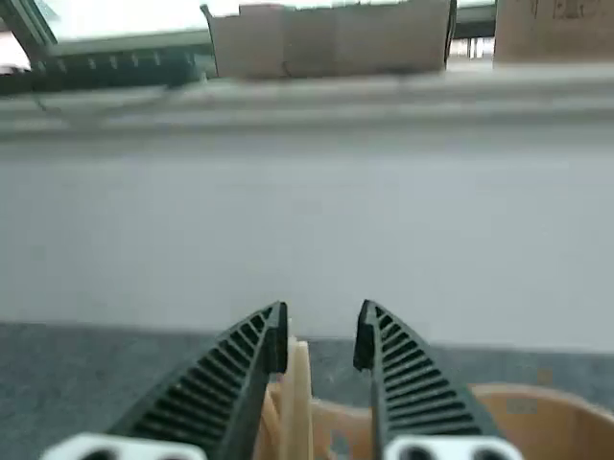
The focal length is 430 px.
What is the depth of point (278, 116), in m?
0.360
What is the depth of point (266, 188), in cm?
41.0
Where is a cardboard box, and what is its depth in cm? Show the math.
Pixel: (271, 40)
Endpoints: (213, 42), (451, 36)
Size in pixels = √((451 − 213)² + (42 − 36)²) = 238 px
Physical size ≈ 18.1 cm
Distance = focal length × physical size / size in pixels = 430 × 18.1 / 238 = 32.7 cm
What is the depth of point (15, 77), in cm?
37.4
